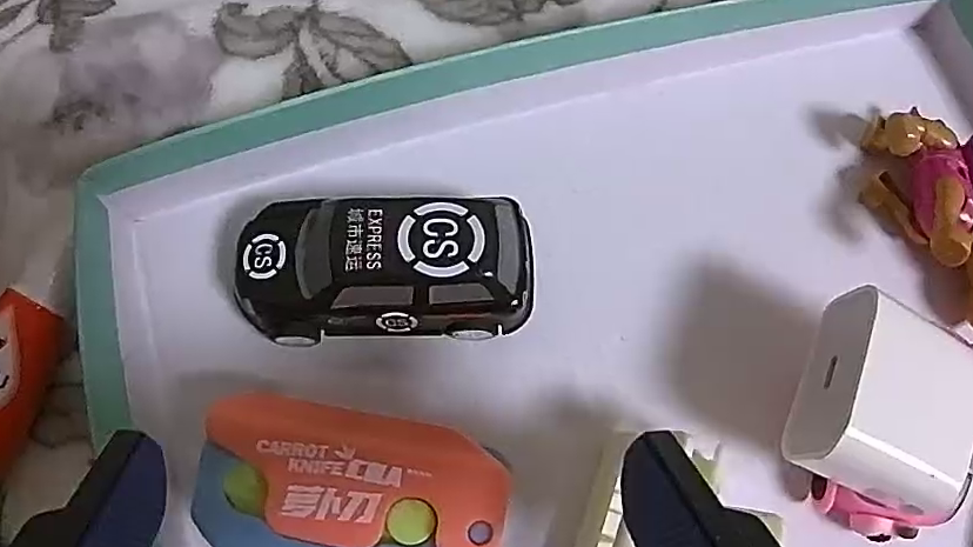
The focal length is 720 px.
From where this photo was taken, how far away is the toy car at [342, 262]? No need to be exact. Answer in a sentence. The toy car at [342, 262] lies at roughly 6 in from the camera.
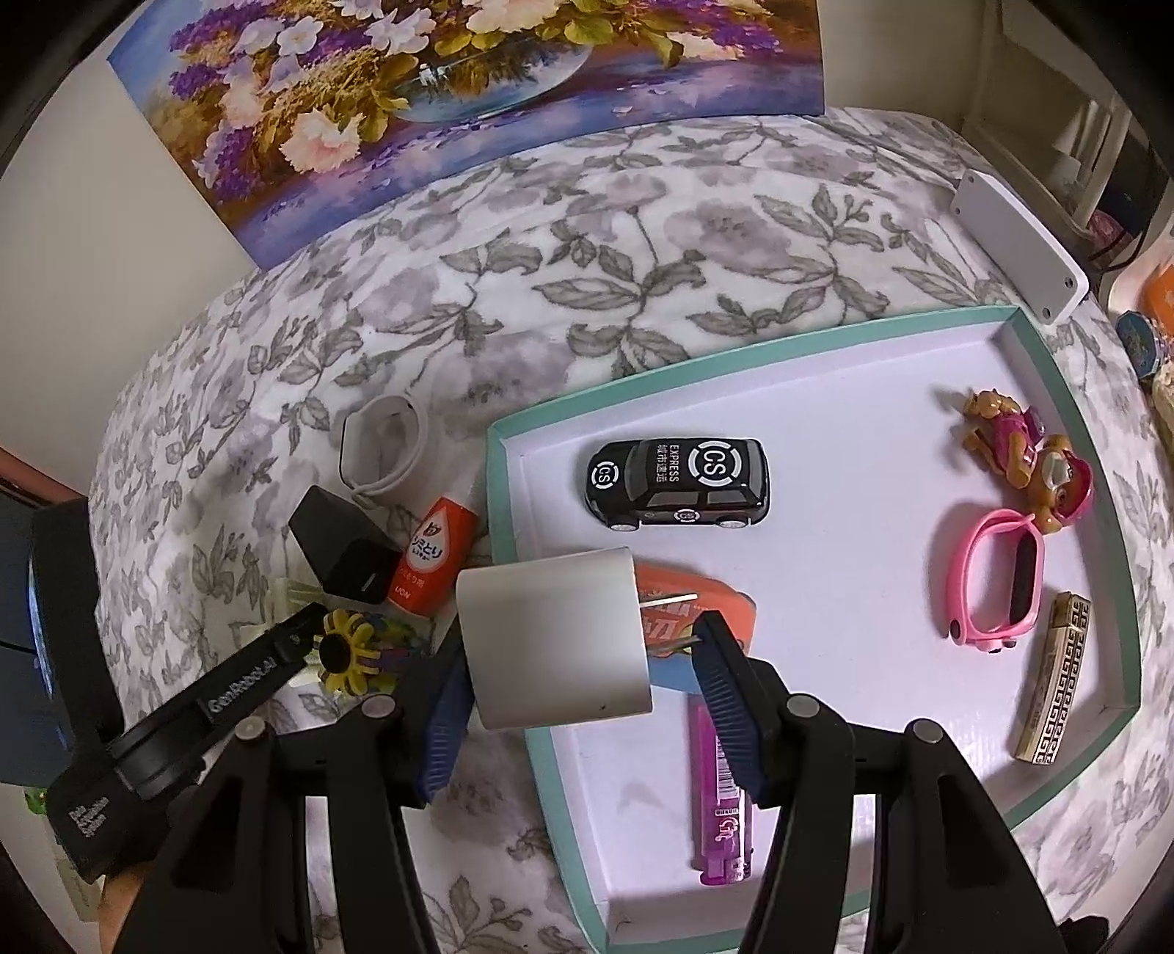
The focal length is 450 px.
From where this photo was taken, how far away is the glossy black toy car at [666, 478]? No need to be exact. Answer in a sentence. The glossy black toy car at [666, 478] lies at roughly 6 in from the camera.
